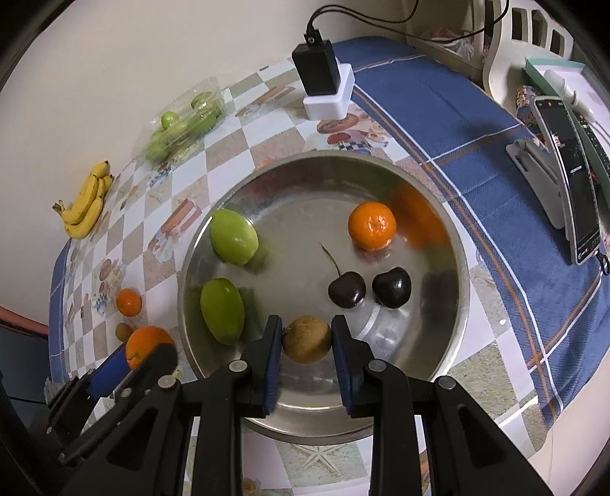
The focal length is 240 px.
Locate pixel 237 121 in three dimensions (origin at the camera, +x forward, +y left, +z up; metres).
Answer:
(0.307, 0.104, 0.220)

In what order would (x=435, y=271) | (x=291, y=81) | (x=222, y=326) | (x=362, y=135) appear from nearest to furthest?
(x=435, y=271) < (x=222, y=326) < (x=362, y=135) < (x=291, y=81)

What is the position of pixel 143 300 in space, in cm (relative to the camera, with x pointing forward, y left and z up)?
(25.3, 21.2, -5.1)

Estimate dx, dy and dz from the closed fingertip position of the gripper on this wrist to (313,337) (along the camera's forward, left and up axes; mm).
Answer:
(-19, -3, 0)

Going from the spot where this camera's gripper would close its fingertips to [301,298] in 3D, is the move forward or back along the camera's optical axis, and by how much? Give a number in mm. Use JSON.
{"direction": "forward", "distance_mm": 63}

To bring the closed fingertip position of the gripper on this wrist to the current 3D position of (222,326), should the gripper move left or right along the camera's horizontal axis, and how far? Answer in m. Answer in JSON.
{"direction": "left", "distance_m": 0.066}

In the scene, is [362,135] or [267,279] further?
[362,135]

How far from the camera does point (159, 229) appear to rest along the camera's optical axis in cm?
27.9

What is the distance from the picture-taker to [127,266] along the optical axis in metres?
0.286

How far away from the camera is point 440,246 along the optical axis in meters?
0.148

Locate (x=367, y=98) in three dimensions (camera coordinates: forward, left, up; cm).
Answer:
(24.7, -8.4, 21.7)

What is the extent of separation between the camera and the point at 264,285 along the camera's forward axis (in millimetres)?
206

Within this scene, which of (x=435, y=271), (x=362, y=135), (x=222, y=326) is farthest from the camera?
(x=362, y=135)

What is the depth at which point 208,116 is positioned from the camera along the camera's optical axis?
0.294 meters

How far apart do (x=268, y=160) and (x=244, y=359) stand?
0.767 feet

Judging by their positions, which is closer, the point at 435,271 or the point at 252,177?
the point at 435,271

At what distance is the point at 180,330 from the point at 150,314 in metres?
0.104

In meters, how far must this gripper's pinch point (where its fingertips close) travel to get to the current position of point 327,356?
0.059

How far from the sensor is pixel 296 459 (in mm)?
144

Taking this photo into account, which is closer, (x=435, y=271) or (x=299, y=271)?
(x=435, y=271)

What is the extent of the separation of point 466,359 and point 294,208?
7.92 inches

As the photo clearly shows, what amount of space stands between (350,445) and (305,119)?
0.350 metres

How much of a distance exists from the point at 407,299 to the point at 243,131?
303 millimetres

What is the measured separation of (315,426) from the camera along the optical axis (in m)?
0.134

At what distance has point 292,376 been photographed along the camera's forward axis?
0.174 meters

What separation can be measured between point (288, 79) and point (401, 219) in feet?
1.083

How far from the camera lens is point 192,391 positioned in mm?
66
